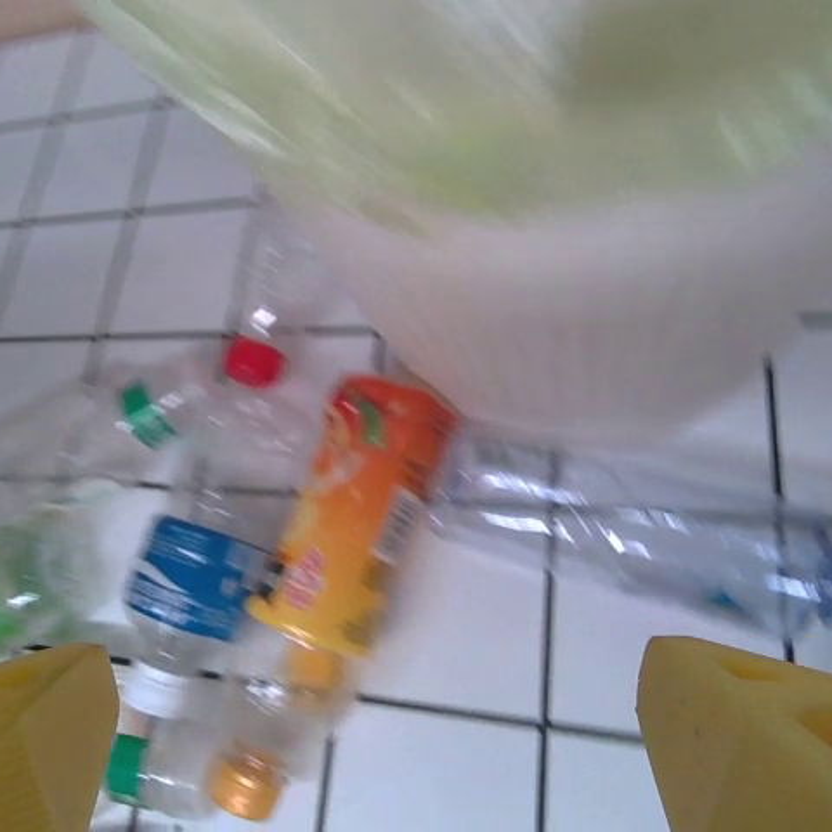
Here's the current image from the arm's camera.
With the gripper at the image centre, which of its sides is more likely to bump the bottle at <773, 572>, left or right?
A. left
B. right
B. right
If you sort the white cap at <155, 692> and the bottle at <773, 572> by x ascending, which is at index 0, the bottle at <773, 572> or the white cap at <155, 692>?
A. the white cap
B. the bottle
A. the white cap
